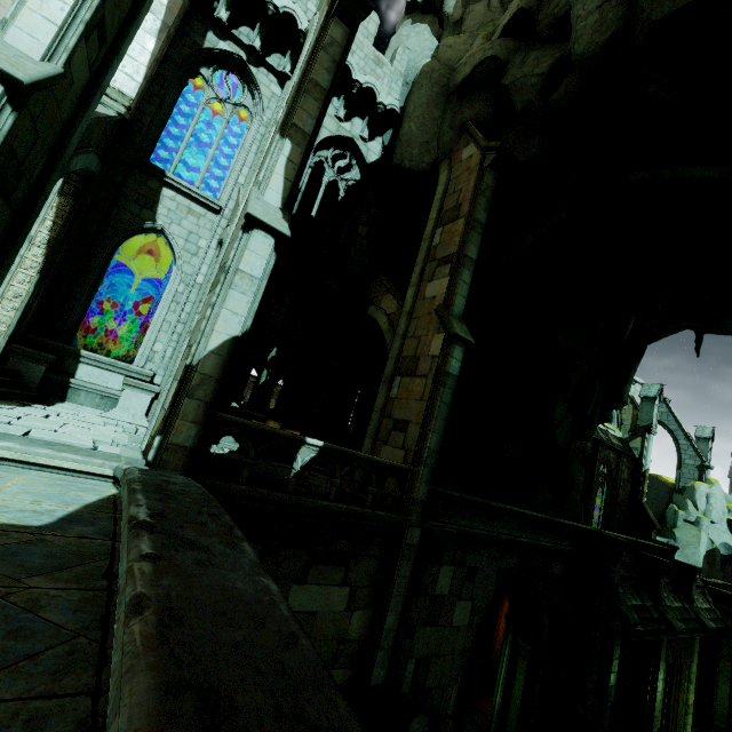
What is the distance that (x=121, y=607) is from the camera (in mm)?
1669

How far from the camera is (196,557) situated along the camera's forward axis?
2.17 meters

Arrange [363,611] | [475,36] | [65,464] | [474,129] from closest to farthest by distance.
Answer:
[65,464]
[363,611]
[474,129]
[475,36]

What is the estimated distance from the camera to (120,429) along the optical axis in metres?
9.30

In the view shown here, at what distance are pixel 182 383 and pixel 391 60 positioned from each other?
54.8 ft

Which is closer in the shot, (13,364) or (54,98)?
(54,98)

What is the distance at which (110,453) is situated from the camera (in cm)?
648

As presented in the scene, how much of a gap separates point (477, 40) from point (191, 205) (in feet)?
40.6

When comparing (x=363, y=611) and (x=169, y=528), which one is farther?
(x=363, y=611)

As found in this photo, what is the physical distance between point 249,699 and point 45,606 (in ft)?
4.45

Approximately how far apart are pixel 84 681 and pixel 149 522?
1.04 m

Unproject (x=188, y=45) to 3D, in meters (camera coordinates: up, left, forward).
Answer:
(10.59, 5.87, 12.08)

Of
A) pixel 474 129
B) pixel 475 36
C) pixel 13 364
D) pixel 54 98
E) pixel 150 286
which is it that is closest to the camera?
pixel 54 98

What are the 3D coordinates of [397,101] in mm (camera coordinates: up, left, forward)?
(11049, -1313, 15273)

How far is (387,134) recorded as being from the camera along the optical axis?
1579 centimetres

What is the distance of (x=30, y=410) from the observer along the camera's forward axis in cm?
798

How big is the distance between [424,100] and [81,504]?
658 inches

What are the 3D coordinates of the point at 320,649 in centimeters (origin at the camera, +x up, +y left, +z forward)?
(-618, 99, 800)

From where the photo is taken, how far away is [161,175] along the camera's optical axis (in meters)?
11.6

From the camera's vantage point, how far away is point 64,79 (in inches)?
246

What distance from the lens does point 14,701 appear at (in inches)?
53.2

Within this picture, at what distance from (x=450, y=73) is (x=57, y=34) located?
1296cm
